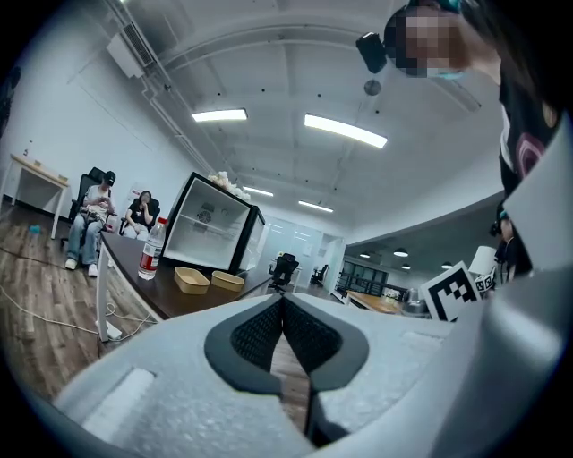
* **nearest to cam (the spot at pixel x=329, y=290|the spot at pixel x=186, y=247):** The spot at pixel x=186, y=247
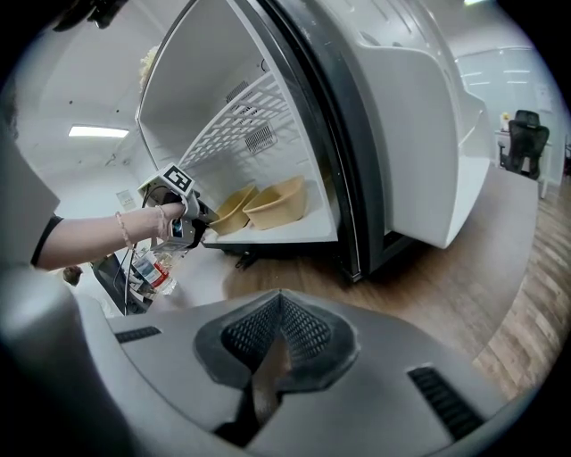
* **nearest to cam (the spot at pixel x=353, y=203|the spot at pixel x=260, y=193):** The spot at pixel x=353, y=203
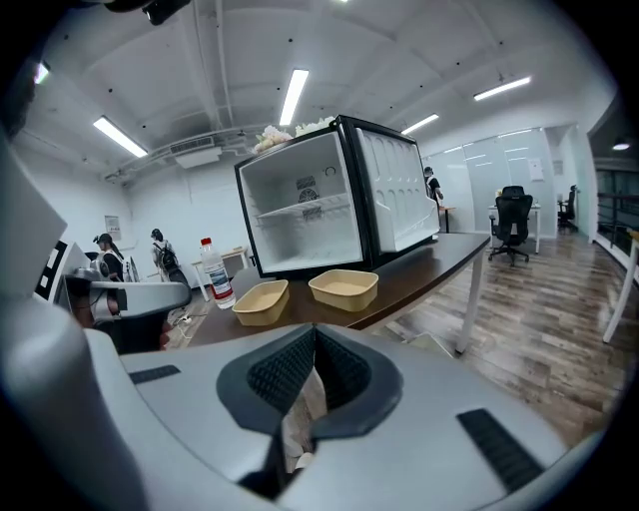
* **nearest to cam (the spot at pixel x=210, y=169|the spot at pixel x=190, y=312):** The spot at pixel x=190, y=312
